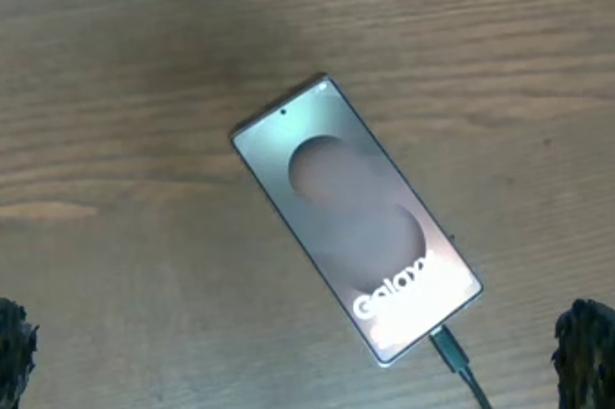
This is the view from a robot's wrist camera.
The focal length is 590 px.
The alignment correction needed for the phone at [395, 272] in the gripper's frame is 2 inches to the right and 6 inches down.
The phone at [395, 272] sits 10 inches from the gripper's fingertips.
